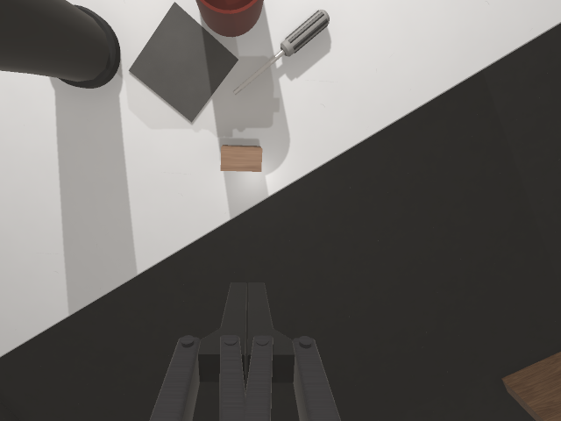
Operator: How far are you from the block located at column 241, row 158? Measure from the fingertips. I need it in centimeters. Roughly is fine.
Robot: 26 centimeters
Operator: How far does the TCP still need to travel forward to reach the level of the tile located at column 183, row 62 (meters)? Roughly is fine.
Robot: 0.30 meters
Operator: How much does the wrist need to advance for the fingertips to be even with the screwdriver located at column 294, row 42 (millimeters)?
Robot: 287 millimeters
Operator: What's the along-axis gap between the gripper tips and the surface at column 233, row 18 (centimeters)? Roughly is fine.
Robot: 23 centimeters
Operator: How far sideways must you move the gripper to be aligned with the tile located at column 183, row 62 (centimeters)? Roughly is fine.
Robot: left 8 centimeters
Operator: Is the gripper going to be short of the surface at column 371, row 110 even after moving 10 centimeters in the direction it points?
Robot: yes
